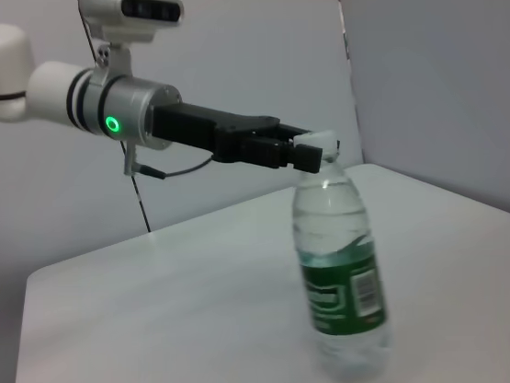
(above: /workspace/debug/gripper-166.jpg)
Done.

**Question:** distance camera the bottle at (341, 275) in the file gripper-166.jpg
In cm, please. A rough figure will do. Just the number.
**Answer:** 42

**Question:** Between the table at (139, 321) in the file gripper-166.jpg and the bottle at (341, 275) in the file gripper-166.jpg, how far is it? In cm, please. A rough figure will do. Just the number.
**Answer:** 31

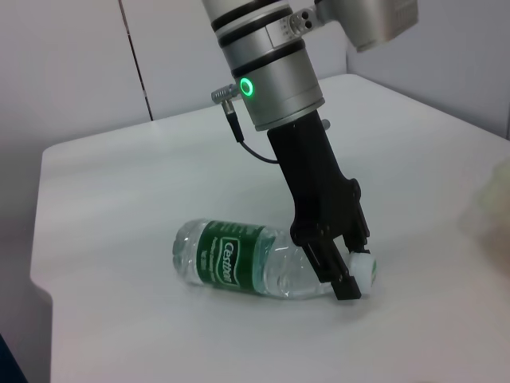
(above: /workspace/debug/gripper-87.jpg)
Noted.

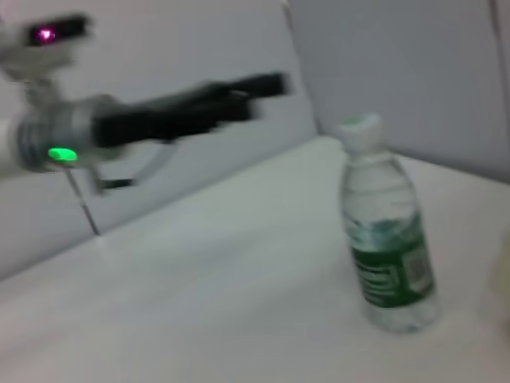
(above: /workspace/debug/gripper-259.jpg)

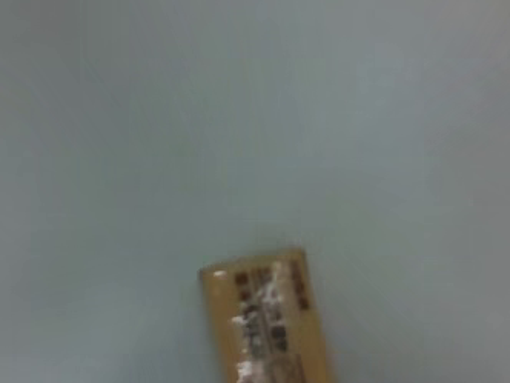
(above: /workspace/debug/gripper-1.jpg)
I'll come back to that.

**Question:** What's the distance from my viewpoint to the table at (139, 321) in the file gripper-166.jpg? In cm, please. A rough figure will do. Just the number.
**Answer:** 64

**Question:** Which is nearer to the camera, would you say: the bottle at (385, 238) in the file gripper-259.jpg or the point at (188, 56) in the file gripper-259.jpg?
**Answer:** bottle at (385, 238) in the file gripper-259.jpg

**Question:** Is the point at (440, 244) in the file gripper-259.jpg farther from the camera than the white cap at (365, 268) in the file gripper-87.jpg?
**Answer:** yep

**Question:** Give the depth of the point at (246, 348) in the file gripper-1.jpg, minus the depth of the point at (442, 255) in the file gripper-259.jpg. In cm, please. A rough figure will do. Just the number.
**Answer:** -37

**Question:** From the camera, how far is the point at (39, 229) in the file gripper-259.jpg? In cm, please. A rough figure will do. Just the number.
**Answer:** 85

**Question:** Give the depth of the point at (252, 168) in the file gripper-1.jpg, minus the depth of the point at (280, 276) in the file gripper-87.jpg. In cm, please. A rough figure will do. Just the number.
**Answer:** -20

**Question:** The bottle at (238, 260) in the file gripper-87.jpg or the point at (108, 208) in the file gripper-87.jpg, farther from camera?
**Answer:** point at (108, 208) in the file gripper-87.jpg

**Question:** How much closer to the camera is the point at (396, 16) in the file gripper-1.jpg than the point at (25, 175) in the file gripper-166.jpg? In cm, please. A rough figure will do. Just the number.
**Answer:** 61

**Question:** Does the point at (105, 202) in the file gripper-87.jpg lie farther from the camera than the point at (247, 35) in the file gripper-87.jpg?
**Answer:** yep

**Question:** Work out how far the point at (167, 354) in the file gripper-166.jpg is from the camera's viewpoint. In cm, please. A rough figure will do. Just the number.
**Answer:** 56

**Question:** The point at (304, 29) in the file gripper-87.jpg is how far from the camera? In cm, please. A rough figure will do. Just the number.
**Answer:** 33

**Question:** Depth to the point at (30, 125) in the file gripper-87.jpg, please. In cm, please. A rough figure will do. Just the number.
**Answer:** 82

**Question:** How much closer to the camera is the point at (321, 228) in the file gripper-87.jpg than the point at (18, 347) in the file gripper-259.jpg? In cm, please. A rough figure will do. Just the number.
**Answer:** 30

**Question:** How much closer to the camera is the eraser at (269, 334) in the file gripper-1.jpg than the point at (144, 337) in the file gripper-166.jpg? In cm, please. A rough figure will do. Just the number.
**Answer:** 42

